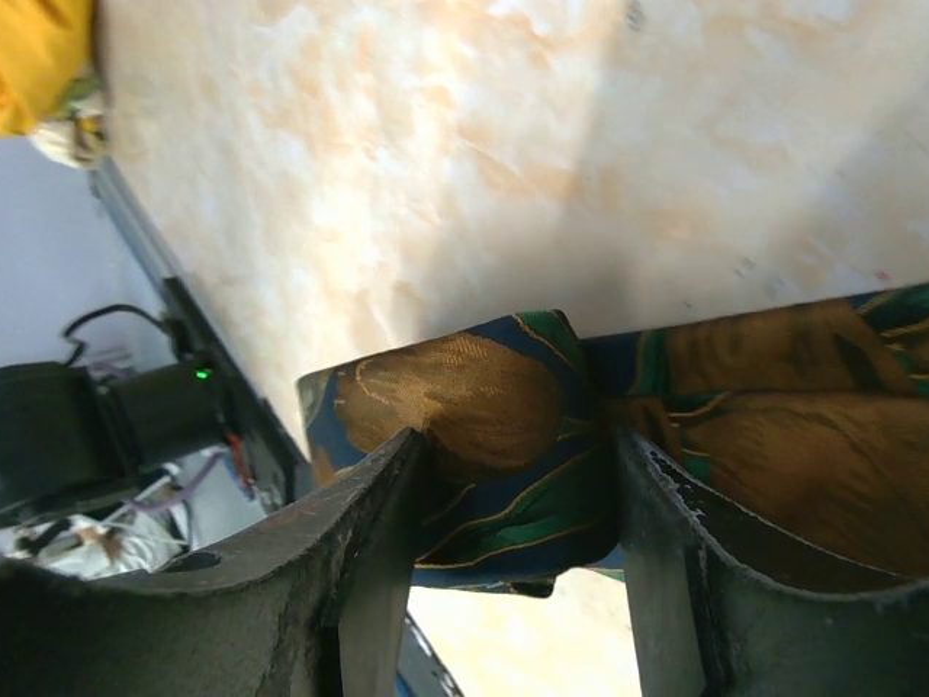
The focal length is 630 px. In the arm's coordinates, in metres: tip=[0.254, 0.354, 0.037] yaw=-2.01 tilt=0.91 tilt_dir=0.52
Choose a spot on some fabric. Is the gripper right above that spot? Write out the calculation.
Fabric: pixel (913, 420)
Spot straight below the gripper: (519, 439)
Offset right in the image ~ 0.075 m
Offset up in the image ~ 0.030 m
Image right, in the arm's axes = (cos(yaw), sin(yaw)) = (cos(-2.01), sin(-2.01)) = (-0.425, -0.905)
Image up, in the arm's axes = (-sin(yaw), cos(yaw)) = (0.905, -0.425)
Move = offset right * image right + offset up * image up = 0.075 * (-0.425, -0.905) + 0.030 * (0.905, -0.425) = (-0.005, -0.081) m
Goal = tip + move = (0.254, 0.354) + (-0.005, -0.081) = (0.249, 0.273) m
Length of the move = sqrt((-0.005)**2 + (-0.081)**2) = 0.081 m
Lined up (within 0.02 m)? 0.081 >= 0.02, so no
